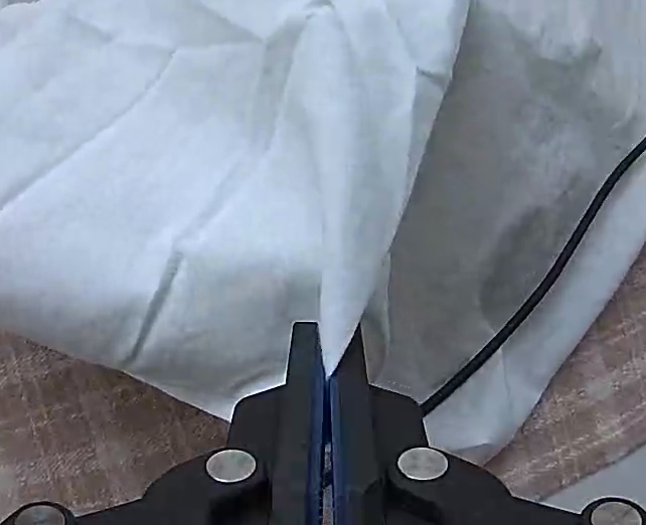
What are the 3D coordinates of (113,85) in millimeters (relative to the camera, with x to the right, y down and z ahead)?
(-57, -46, 155)

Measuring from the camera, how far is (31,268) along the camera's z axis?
137 mm

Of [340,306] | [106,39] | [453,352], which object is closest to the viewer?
[340,306]

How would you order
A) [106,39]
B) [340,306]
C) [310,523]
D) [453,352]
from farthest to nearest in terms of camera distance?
[453,352], [106,39], [340,306], [310,523]

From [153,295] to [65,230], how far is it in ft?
0.090

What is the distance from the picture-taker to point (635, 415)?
249mm

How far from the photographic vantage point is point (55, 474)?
21.3 centimetres

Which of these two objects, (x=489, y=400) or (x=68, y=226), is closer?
(x=68, y=226)

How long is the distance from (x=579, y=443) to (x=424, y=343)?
0.301 ft

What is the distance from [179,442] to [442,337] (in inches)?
4.12

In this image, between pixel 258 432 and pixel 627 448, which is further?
pixel 627 448

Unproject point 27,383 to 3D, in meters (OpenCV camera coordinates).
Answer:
(-0.113, 0.050, 0.217)

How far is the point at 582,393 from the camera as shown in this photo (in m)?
0.247

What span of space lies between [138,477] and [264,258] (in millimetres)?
131

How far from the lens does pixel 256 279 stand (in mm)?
134

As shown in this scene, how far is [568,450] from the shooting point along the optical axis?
24.2 centimetres

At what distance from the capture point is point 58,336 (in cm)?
14.2

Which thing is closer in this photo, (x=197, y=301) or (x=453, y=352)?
(x=197, y=301)

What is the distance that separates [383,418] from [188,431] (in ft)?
0.469

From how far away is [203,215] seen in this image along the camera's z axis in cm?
13.9

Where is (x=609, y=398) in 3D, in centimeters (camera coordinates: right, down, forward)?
(12.5, 6.3, 24.9)

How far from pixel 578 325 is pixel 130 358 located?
17.7 cm

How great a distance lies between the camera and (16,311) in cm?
14.0
